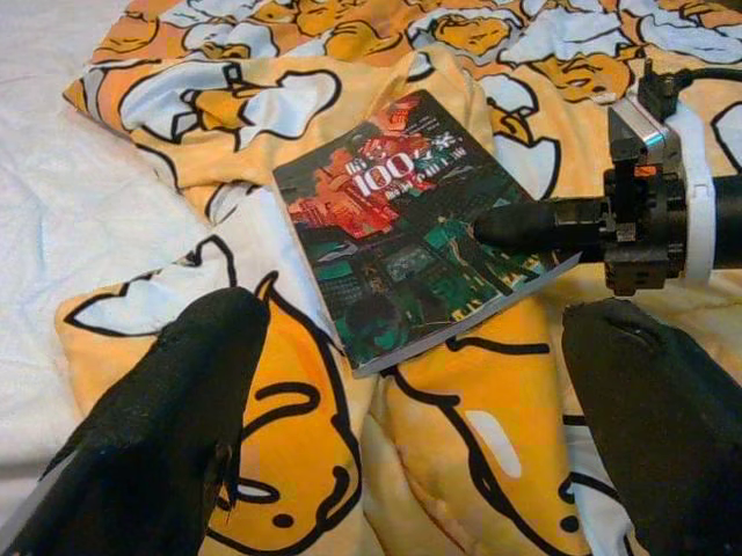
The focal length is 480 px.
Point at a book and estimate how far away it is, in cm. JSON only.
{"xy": [385, 202], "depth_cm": 32.5}
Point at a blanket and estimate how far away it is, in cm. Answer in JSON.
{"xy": [455, 452], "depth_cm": 24.9}
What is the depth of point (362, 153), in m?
0.36
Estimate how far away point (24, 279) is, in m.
0.39
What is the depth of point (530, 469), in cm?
23.4
